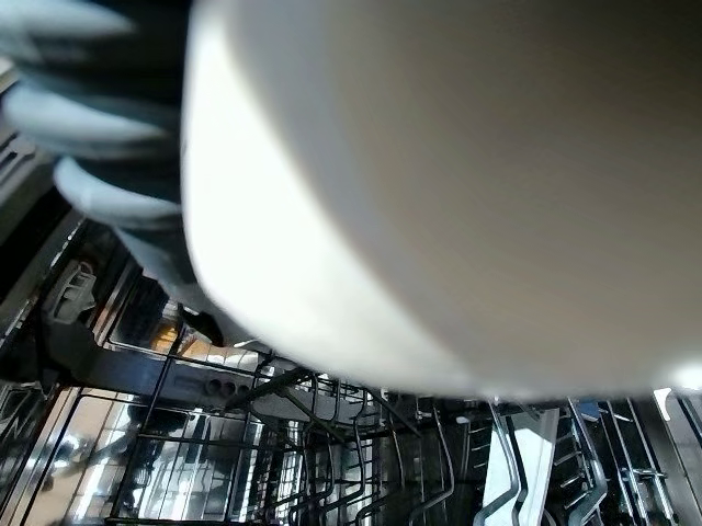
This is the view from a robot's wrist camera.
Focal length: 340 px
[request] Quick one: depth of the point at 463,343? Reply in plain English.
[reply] Estimated at 4.0 inches.
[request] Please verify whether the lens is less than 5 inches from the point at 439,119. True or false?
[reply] true
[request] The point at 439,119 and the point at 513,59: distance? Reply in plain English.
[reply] Roughly 0.8 inches.
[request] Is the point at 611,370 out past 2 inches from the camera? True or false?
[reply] true
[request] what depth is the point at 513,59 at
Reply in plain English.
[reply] Looks like 3.1 inches.
